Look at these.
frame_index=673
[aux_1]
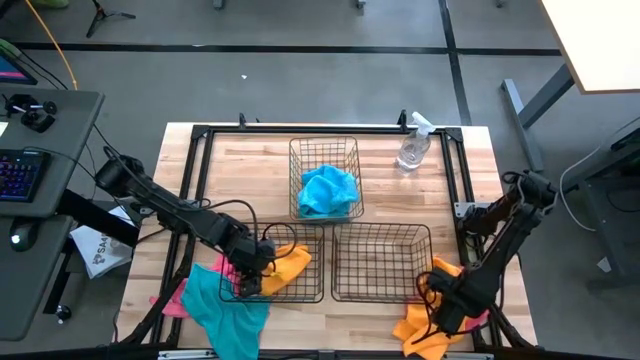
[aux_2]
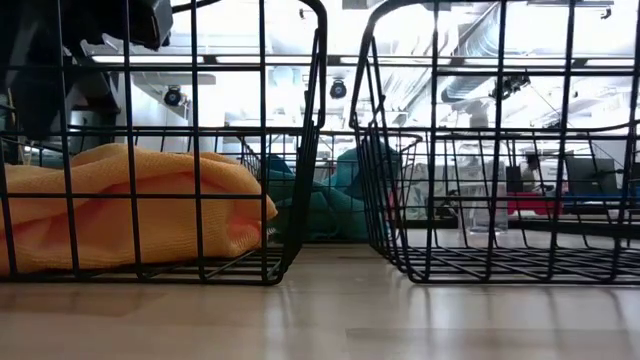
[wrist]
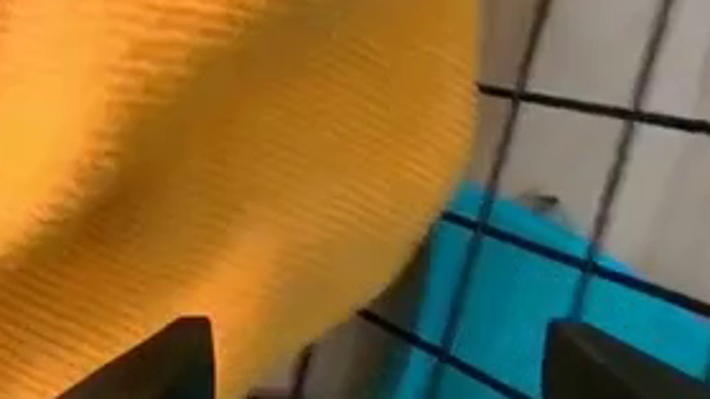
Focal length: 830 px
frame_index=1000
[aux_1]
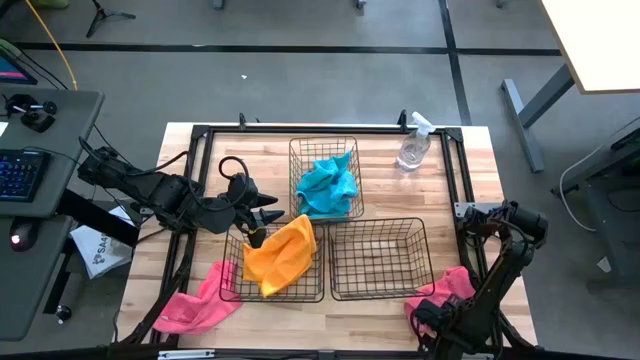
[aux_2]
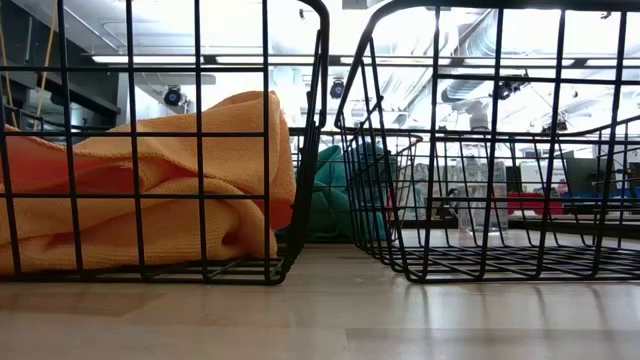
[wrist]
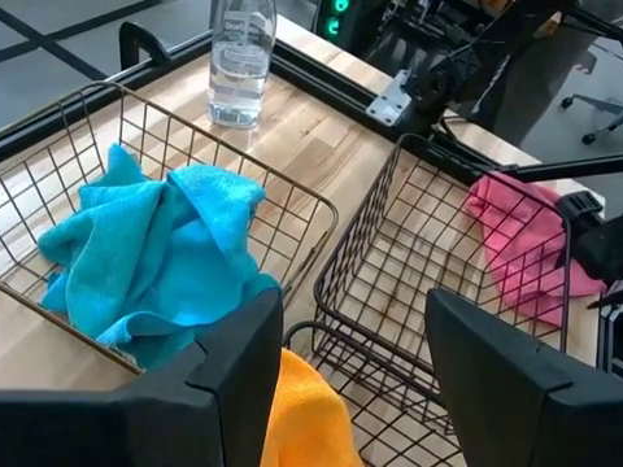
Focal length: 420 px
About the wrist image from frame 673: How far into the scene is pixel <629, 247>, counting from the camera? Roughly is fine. ~26 cm
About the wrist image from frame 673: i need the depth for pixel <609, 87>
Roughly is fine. ~24 cm
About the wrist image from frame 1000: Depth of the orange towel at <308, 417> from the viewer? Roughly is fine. ~26 cm
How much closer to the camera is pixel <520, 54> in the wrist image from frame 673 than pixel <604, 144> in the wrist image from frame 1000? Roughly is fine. 246 cm
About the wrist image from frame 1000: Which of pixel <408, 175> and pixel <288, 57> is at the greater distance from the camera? pixel <288, 57>
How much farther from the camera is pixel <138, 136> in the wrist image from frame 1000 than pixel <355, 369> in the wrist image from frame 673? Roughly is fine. 34 cm
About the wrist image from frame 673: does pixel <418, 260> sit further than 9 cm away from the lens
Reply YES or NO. YES
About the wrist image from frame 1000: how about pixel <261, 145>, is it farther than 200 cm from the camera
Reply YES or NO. NO
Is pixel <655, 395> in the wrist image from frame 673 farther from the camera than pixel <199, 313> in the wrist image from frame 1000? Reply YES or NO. NO
